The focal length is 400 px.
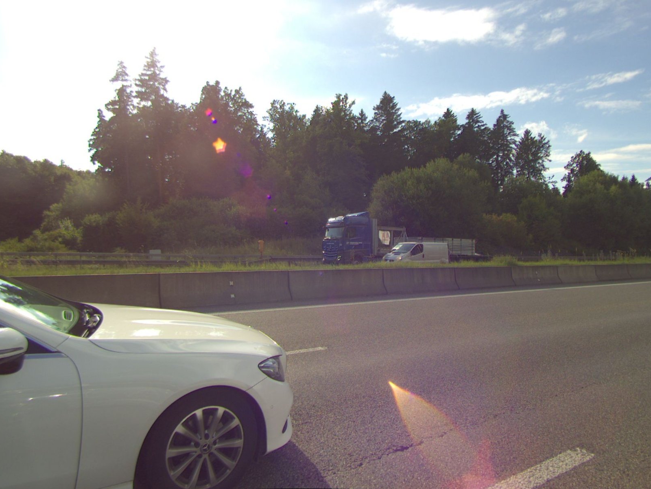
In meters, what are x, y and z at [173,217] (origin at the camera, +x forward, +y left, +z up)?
(42.88, 16.61, 2.79)

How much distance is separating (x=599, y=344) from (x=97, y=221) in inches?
1847

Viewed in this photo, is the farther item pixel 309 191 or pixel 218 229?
pixel 309 191

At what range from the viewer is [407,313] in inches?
350

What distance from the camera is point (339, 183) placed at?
79054 millimetres

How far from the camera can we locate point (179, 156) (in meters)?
78.5

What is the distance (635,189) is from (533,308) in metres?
84.2

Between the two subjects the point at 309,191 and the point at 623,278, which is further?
the point at 309,191

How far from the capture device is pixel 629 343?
652 cm

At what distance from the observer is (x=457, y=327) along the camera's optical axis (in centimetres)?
755

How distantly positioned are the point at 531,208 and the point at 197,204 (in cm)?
4898

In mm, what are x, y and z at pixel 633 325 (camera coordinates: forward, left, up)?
(8048, -5922, -1509)

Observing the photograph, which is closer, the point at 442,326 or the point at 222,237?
the point at 442,326

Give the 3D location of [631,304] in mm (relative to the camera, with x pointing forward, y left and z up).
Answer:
(11075, -8101, -1535)

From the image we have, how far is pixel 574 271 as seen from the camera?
1998 cm

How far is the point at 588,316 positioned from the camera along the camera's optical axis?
901 cm

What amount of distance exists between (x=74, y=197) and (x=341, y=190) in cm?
5009

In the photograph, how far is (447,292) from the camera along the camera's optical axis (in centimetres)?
1302

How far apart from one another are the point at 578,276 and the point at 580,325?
14013mm

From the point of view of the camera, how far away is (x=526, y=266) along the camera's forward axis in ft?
58.6

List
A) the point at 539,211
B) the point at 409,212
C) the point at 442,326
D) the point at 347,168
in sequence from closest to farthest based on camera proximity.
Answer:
the point at 442,326 < the point at 409,212 < the point at 539,211 < the point at 347,168

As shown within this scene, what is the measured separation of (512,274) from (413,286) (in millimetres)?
5880

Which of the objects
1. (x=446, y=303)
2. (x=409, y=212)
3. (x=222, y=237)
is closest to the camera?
(x=446, y=303)
